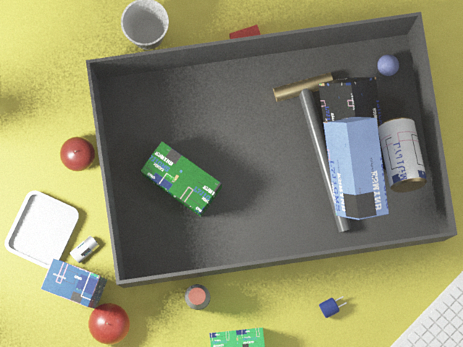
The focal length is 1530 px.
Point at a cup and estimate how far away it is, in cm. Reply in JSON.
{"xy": [145, 23], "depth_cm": 287.9}
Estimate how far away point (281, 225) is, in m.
2.84
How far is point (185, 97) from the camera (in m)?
2.87
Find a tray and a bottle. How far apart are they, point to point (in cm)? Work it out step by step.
Tray: pixel (42, 229), depth ≈ 283.7 cm
Bottle: pixel (197, 297), depth ≈ 272.2 cm
Difference across the image ≈ 31.3 cm
Depth difference = 283.7 - 272.2 = 11.5 cm
Total distance = √(difference across the image² + depth difference²) = √(31.3² + 11.5²) = 33.3 cm
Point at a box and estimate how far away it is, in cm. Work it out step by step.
Position in the image: (356, 168)
Edge pixels: (349, 117), (363, 218)
Apparent span = √((363 - 349)² + (218 - 117)²) = 102 px
True span ≈ 17.8 cm
Depth = focal length × true span / apparent span = 1530 × 17.8 / 102 = 267.0 cm
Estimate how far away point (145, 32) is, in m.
2.88
